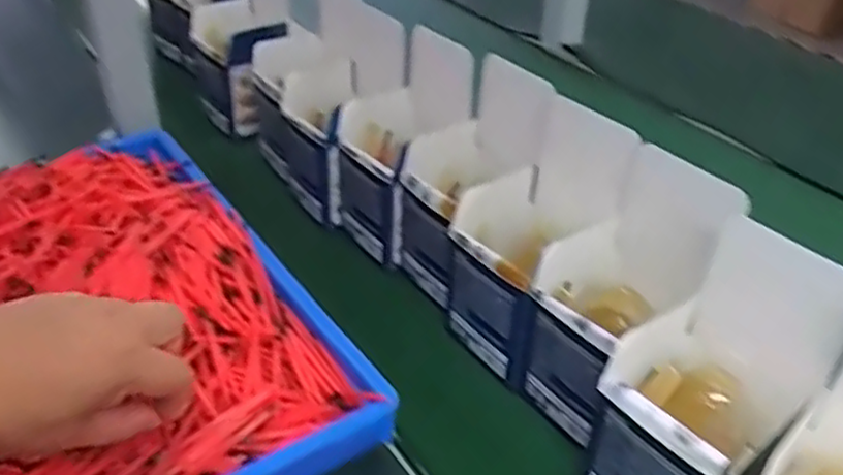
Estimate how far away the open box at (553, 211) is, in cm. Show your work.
Edges: (591, 109), (460, 342)
Actual size ≈ 19.4 cm
Apparent size = sqrt((591 - 460)^2 + (342 - 109)^2) = 267 px
Focal length ≈ 740 px
Depth = focal length * actual size / apparent size = 740 * 19.4 / 267 = 53.8 cm
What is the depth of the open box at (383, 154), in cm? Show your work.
Edges: (444, 36), (347, 233)
Actual size ≈ 19.7 cm
Apparent size = sqrt((444 - 347)^2 + (233 - 36)^2) = 220 px
Depth = focal length * actual size / apparent size = 740 * 19.7 / 220 = 66.3 cm
